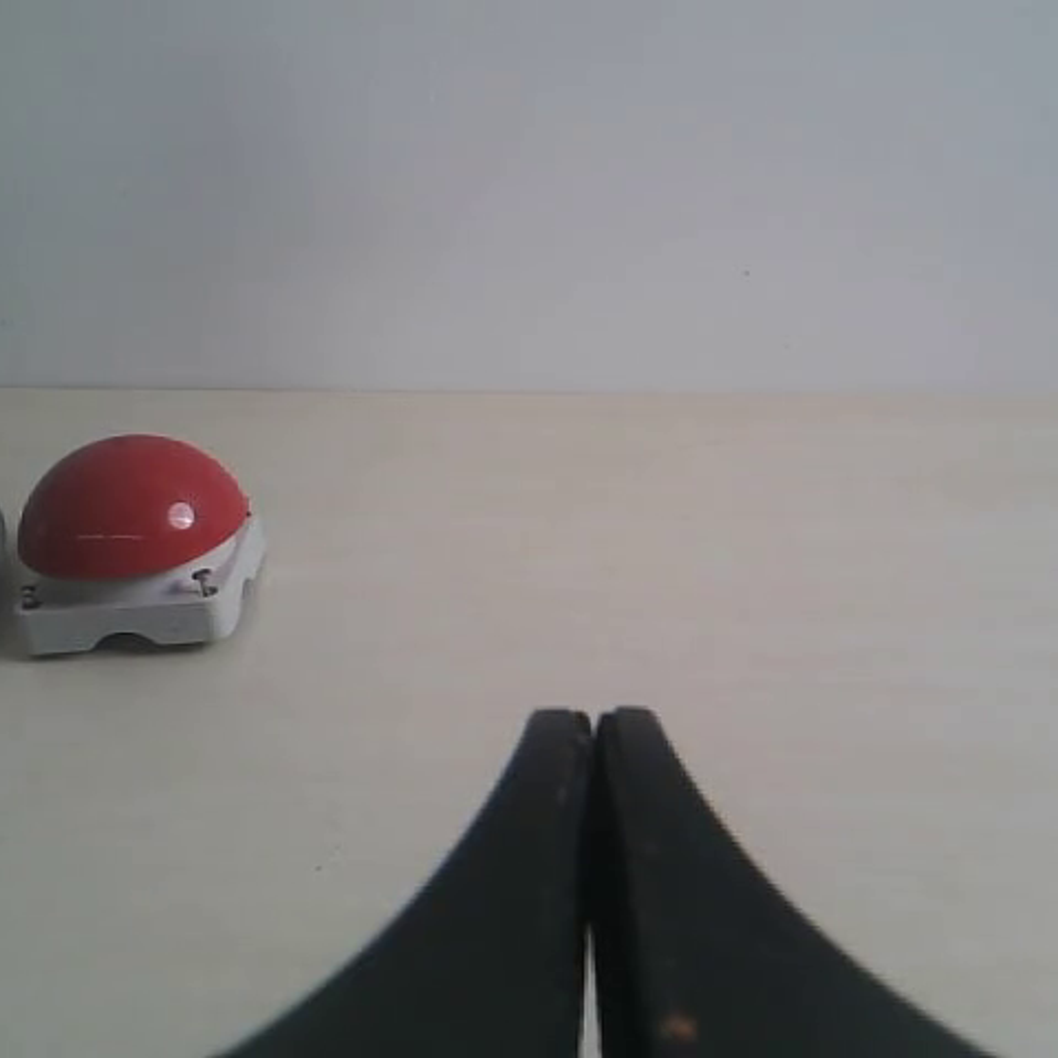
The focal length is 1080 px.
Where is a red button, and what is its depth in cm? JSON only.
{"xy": [133, 505], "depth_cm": 45.8}
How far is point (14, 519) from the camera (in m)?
0.57
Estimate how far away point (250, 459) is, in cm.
63.1
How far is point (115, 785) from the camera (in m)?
0.40
